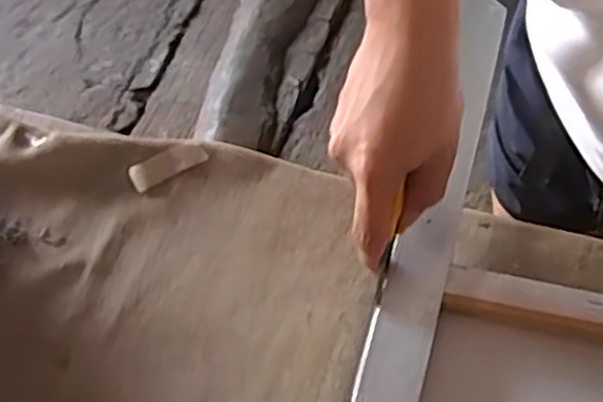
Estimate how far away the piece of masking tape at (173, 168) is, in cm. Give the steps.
Edges: (131, 183), (203, 145)
Physical size ≈ 5.8 cm
Apparent size = sqrt((203 - 131)^2 + (183 - 145)^2) = 81 px
Focal length ≈ 790 px
Distance = focal length * physical size / apparent size = 790 * 5.8 / 81 = 56.6 cm
